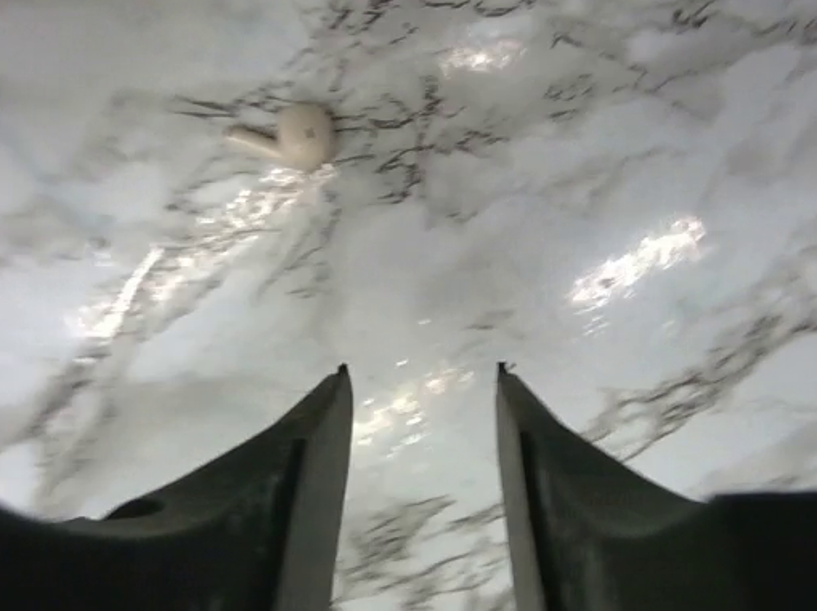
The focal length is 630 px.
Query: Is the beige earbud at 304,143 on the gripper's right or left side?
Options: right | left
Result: left
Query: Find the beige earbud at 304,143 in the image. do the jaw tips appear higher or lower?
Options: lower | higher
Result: lower
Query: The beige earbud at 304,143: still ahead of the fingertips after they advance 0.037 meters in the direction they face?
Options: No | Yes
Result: Yes
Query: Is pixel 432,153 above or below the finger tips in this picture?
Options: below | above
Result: above
